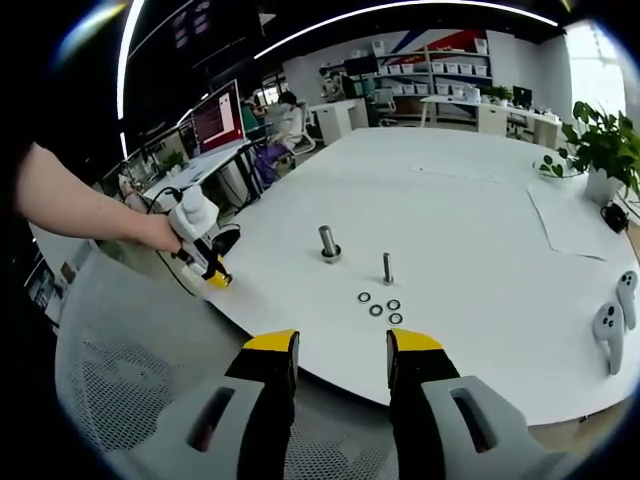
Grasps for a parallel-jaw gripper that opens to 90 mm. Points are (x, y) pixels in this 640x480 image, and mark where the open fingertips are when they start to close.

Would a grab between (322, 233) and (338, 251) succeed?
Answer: Yes

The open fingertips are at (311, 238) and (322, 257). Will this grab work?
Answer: No

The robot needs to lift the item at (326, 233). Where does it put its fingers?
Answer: [[316, 251], [341, 235]]

